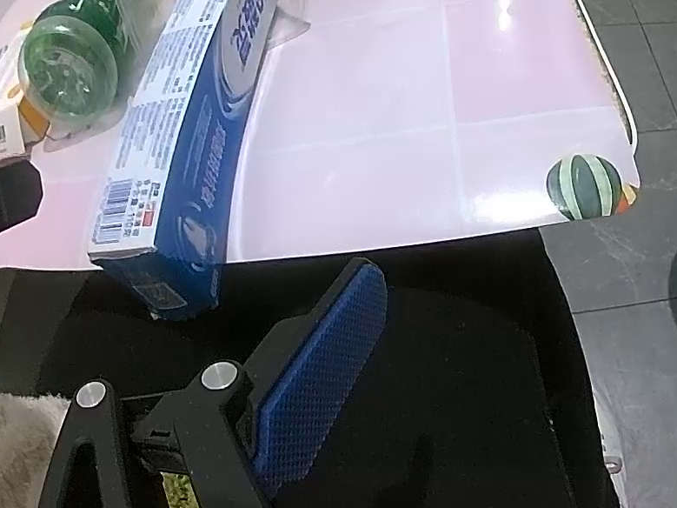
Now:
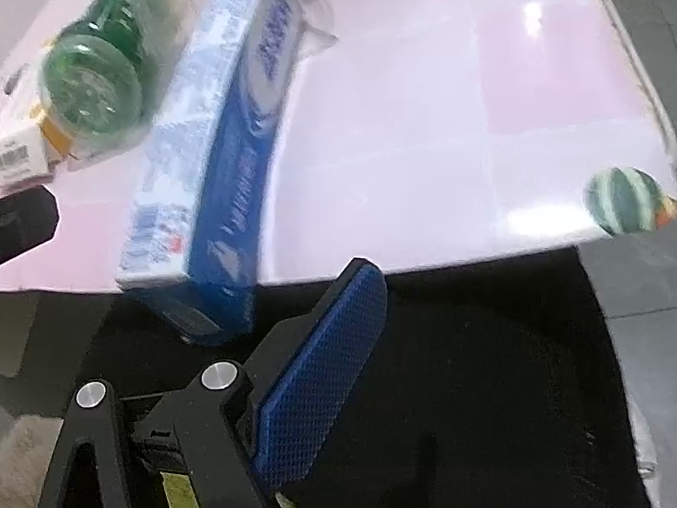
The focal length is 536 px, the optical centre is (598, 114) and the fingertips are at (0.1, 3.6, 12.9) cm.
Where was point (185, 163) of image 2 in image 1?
[159, 140]
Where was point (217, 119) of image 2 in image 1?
[191, 99]
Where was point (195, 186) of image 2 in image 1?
[167, 163]
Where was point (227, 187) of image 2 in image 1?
[198, 165]
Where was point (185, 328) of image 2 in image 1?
[153, 303]
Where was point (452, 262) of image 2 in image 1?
[416, 242]
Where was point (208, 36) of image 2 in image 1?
[184, 19]
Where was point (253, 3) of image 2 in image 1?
out of view
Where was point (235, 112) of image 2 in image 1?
[209, 93]
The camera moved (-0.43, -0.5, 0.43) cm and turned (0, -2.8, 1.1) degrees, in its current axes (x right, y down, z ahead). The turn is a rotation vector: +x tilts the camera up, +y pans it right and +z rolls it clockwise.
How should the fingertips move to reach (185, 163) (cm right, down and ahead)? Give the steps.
Match in image 1: (159, 140)
Lens distortion: too large to triangulate
Depth by eye ≈ 15.2 cm
Right of the camera ≈ -15.0 cm
Down from the camera ≈ 1.8 cm
From the fingertips = (right, down, depth) - fingertips = (-15.0, 1.8, 15.2) - (0.1, 3.6, 12.9) = (-15.1, -1.8, 2.3) cm
Would closing now pinch that exact spot? no
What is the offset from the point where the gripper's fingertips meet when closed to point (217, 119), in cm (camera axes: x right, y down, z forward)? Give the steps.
Match in image 1: (191, 99)
Lens distortion: too large to triangulate
Depth by eye ≈ 17.0 cm
Right of the camera ≈ -14.8 cm
Down from the camera ≈ 0.2 cm
From the fingertips = (right, down, depth) - fingertips = (-14.8, 0.2, 17.0) - (0.1, 3.6, 12.9) = (-14.9, -3.4, 4.1) cm
Would closing now pinch that exact spot? no
